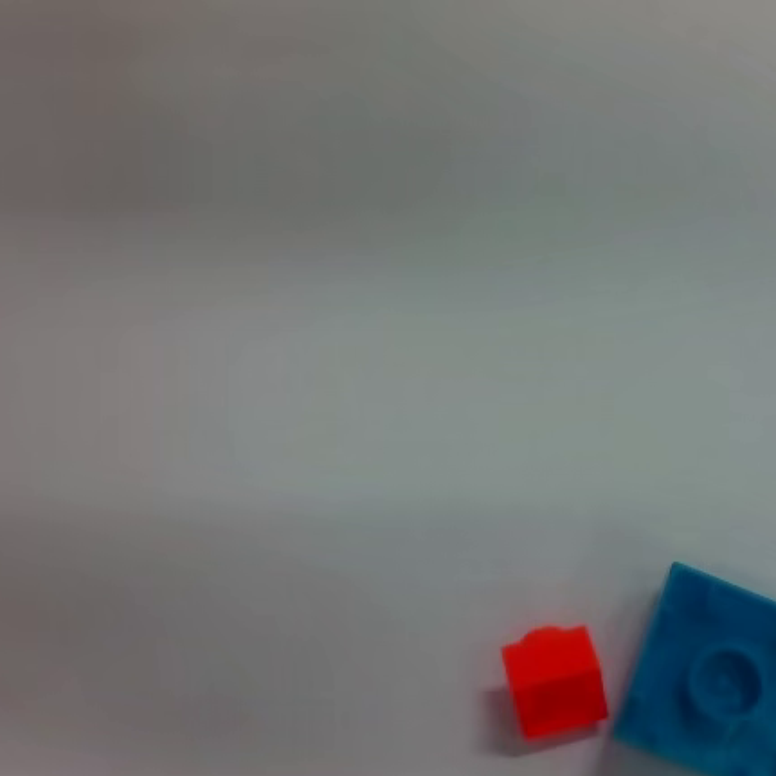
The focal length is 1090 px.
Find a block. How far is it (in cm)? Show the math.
Position in the image: (733, 676)
Endpoints: (700, 768), (766, 597)
Apparent size = √((766 − 700)² + (768 − 597)²) = 183 px
Real size ≈ 3.1 cm
Distance from the camera = focal length × real size ÷ apparent size = 1090 × 3.1 ÷ 183 = 18.5 cm
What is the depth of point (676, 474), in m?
0.205
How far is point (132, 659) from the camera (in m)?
0.200
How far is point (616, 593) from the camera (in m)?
0.200
